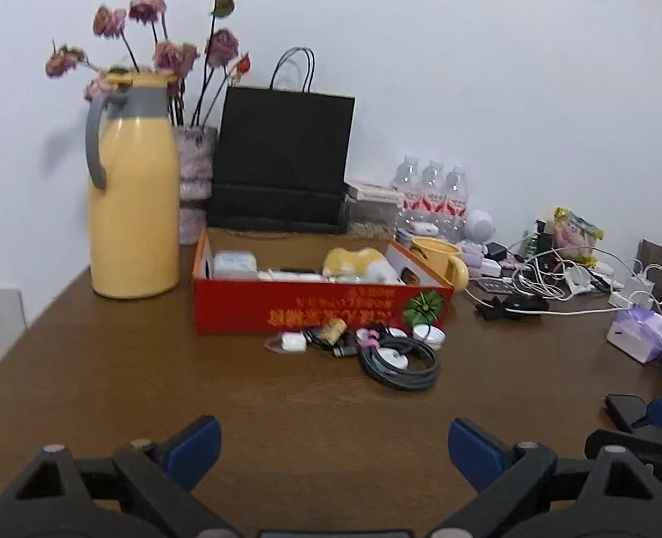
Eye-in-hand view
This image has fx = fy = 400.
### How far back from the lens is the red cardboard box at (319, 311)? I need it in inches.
18.5

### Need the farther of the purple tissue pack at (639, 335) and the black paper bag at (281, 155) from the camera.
black paper bag

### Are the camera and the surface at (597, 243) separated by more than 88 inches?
no

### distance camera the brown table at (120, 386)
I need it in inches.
13.0

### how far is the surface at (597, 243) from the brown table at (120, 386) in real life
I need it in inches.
49.7

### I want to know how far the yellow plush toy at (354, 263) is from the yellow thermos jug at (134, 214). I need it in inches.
13.4

